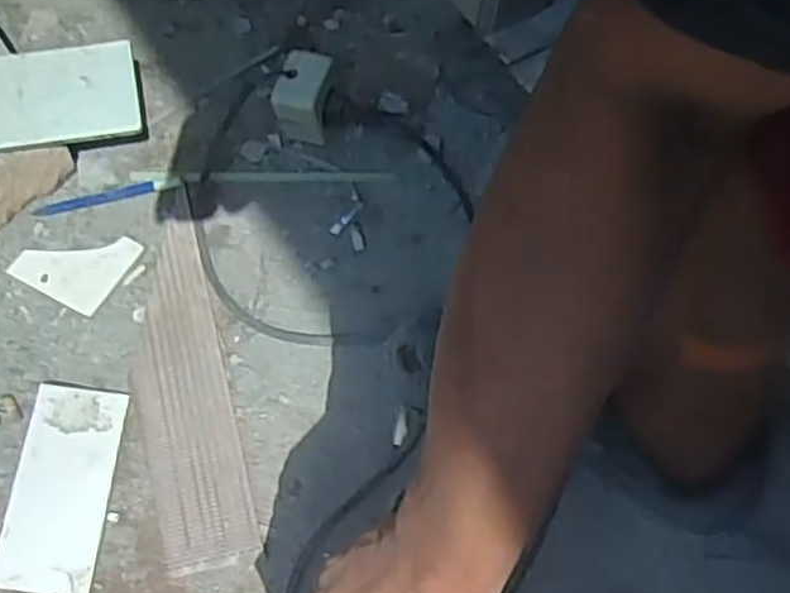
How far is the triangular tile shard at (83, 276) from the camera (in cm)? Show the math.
Edge pixels: (6, 269), (132, 268)
Actual span across the line of sight ~ 10.9 cm
Span in pixels = sqrt((132 - 6)**2 + (269 - 268)**2) = 126 px
Focal length ~ 840 px
Depth = focal length * actual span / span in pixels = 840 * 10.9 / 126 = 72.7 cm
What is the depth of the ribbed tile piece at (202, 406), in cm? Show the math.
Edge pixels: (174, 192), (247, 555)
Actual span across the line of sight ~ 30.3 cm
Span in pixels = sqrt((247 - 174)**2 + (555 - 192)**2) = 370 px
Depth = focal length * actual span / span in pixels = 840 * 30.3 / 370 = 68.8 cm
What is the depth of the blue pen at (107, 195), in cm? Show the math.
Edge pixels: (34, 214), (180, 179)
Actual span across the line of sight ~ 13.5 cm
Span in pixels = sqrt((180 - 34)**2 + (214 - 179)**2) = 150 px
Depth = focal length * actual span / span in pixels = 840 * 13.5 / 150 = 75.6 cm
